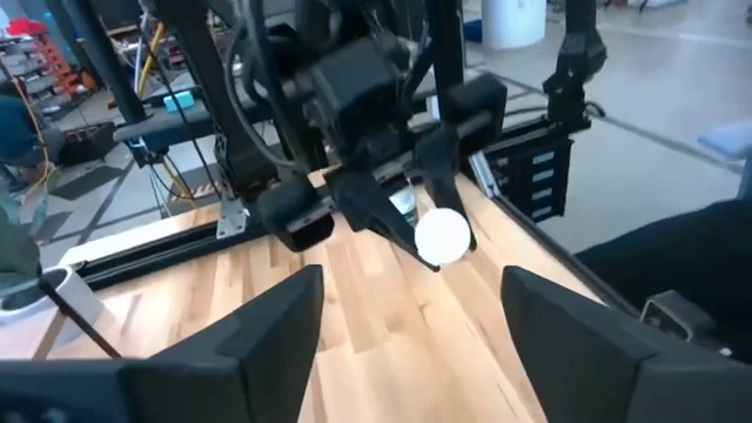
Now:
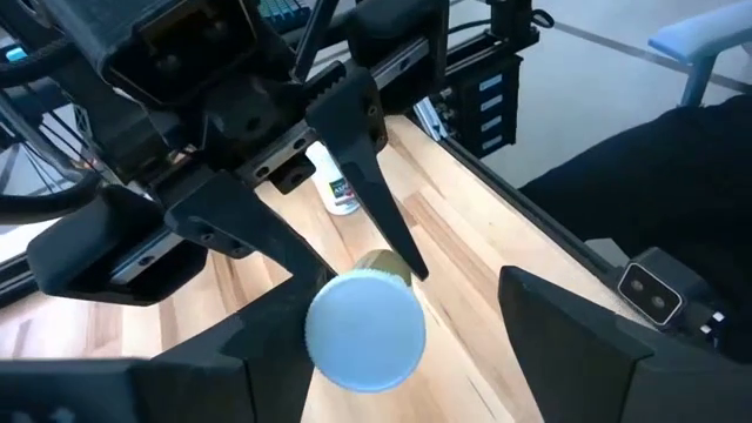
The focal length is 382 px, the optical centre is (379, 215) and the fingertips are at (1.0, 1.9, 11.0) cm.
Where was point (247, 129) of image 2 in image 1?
[381, 151]
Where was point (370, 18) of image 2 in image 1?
[461, 98]
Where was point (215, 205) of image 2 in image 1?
[360, 189]
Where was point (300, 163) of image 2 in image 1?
[401, 179]
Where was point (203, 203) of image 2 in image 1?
[354, 187]
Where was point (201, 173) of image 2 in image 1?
[352, 172]
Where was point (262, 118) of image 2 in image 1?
[390, 146]
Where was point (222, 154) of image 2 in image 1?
[362, 164]
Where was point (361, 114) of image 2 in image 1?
[447, 150]
